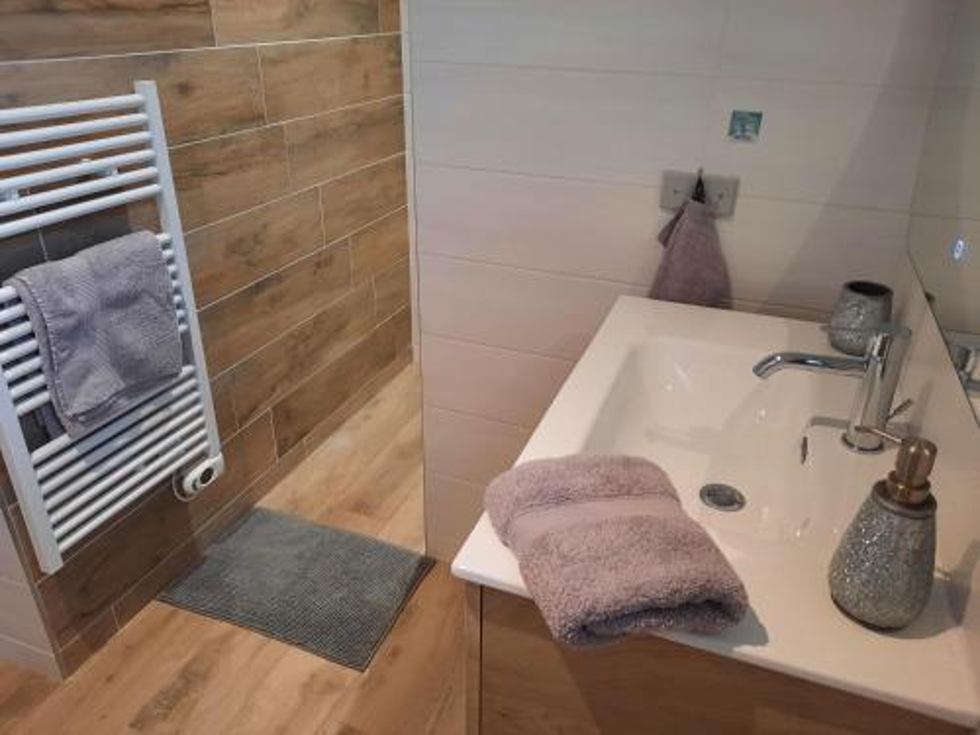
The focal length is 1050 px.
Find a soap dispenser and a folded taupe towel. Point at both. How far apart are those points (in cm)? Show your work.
Soap dispenser: pixel (890, 543), depth ≈ 98.7 cm
Folded taupe towel: pixel (612, 549), depth ≈ 102.5 cm
Gap in the image plane ≈ 25.9 cm
Depth gap = 102.5 - 98.7 = 3.8 cm
Distance = √(gap in the image plane² + depth gap²) = √(25.9² + 3.8²) = 26.2 cm
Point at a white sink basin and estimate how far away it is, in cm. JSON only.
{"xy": [718, 420], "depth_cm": 141.7}
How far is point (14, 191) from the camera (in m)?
1.510
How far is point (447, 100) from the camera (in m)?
1.618
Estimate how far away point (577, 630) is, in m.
0.990
